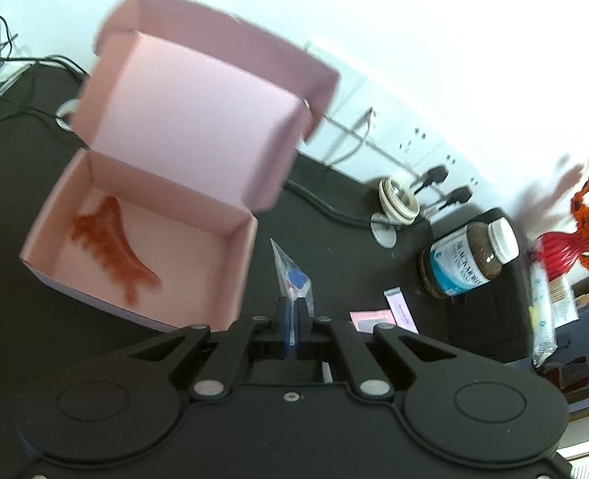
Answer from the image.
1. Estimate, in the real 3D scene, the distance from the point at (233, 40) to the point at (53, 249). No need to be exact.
~23 centimetres
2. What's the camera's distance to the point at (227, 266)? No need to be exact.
Approximately 27 centimetres.
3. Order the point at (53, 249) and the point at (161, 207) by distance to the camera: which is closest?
The point at (53, 249) is the nearer one.
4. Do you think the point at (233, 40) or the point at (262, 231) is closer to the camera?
The point at (233, 40), by the look of it.
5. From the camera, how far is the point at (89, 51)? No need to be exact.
Close to 26 centimetres.
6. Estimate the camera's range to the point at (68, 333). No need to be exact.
Roughly 17 centimetres from the viewpoint.
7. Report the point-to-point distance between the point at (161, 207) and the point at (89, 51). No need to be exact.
30 centimetres or so.
